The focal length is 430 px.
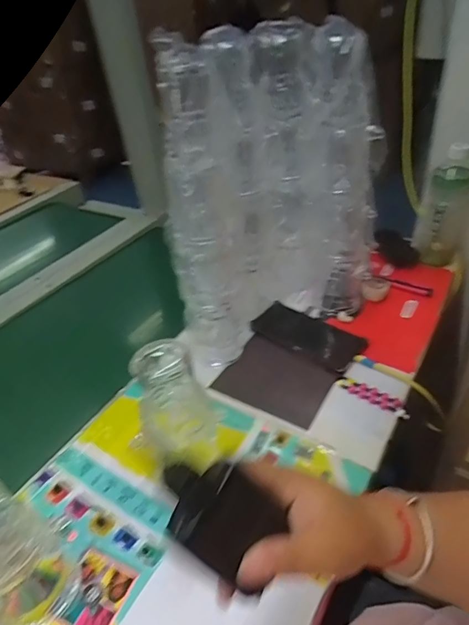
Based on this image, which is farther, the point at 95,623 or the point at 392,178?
the point at 392,178

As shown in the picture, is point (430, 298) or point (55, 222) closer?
point (430, 298)

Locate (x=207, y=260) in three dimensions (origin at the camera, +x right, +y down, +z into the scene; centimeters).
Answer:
(-3.2, -6.1, 50.5)

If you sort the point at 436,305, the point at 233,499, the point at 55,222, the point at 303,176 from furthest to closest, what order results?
the point at 55,222
the point at 436,305
the point at 303,176
the point at 233,499

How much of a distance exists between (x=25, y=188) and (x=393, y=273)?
1045 mm

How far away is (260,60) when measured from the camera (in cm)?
52.2

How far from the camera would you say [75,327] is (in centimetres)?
89.7

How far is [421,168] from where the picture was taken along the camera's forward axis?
781mm

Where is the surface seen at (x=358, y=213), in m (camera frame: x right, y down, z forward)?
(0.170, -0.135, 0.583)

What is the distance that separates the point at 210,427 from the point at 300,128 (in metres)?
0.394

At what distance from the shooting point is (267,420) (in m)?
0.527

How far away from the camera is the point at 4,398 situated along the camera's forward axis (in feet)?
2.861

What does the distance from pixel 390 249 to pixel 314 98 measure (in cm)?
35.0

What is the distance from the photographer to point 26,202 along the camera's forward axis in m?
1.246

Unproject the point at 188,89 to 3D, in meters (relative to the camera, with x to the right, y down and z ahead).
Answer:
(-0.044, -0.210, 0.403)

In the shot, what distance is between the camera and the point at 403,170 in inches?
31.75

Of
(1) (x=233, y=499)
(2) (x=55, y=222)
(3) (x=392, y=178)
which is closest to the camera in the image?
(1) (x=233, y=499)

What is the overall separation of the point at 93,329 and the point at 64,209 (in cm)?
53.8

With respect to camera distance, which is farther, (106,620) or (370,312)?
(370,312)

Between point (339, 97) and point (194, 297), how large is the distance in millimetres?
296

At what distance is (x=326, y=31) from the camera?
47.0 cm

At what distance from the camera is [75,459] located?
506 millimetres

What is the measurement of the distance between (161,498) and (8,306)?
58.0 cm
